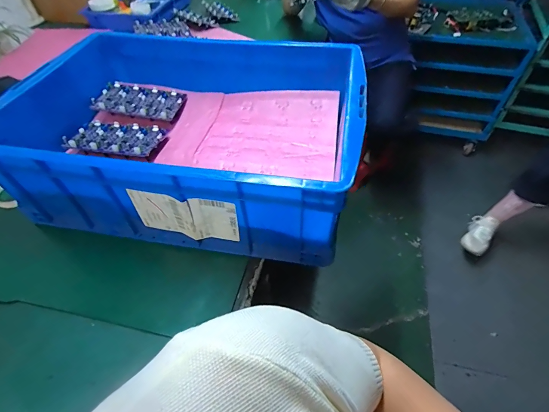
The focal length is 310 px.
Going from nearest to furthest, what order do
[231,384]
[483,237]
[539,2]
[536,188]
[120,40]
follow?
[231,384] < [120,40] < [536,188] < [483,237] < [539,2]

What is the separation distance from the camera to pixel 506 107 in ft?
5.150

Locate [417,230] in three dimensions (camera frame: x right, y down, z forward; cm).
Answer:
(65.4, 11.3, 143.7)

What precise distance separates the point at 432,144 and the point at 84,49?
5.657 feet

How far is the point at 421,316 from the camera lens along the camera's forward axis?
1158 mm

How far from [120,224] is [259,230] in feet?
0.862

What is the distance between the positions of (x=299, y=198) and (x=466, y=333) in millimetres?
1095

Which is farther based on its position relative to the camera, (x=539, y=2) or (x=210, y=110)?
(x=539, y=2)

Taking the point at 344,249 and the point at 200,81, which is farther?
the point at 344,249

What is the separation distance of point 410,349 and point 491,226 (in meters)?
0.593

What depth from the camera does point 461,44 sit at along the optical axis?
4.615 feet

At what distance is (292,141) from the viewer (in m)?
0.668

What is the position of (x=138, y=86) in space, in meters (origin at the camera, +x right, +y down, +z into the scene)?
(-0.330, -0.289, 0.763)

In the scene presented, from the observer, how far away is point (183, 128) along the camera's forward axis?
71.4cm

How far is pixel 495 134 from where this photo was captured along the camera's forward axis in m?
1.692

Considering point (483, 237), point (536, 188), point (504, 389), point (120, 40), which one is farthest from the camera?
point (483, 237)

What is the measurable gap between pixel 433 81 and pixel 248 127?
1.179 meters

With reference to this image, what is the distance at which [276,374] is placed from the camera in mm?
180

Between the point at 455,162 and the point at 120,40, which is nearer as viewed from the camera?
the point at 120,40

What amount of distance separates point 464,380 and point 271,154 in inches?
39.60

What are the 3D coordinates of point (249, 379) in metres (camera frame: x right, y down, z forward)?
(-0.014, 0.096, 0.173)

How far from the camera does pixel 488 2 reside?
1581mm

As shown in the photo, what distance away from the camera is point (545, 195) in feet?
3.663
